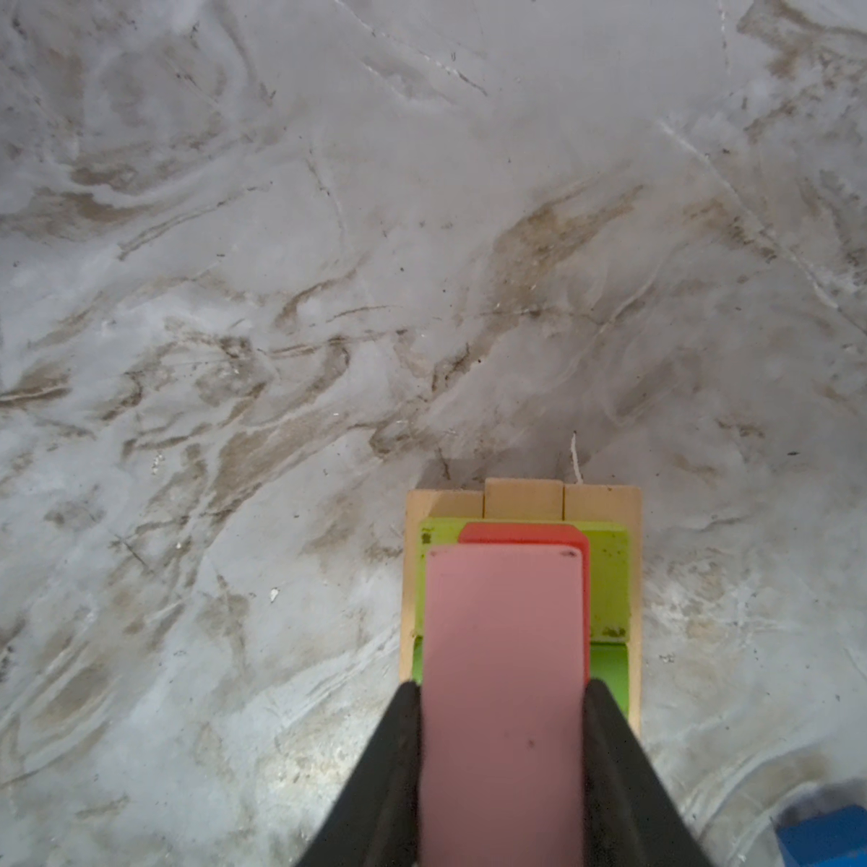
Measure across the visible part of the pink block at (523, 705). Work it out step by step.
Real size ≈ 2.8 cm
Opposite edges: (422, 705), (581, 706)
Size in the image = √((581 − 422)² + (706 − 705)²) = 159 px
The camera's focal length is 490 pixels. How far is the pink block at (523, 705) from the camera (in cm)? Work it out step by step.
Depth = focal length × real size / size in the image = 490 × 2.8 / 159 = 8.6 cm
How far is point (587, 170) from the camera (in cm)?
17.3
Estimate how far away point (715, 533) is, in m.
0.17
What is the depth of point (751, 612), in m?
0.16
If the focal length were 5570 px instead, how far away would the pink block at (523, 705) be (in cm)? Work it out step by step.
Depth = focal length × real size / size in the image = 5570 × 2.8 / 159 = 98.1 cm
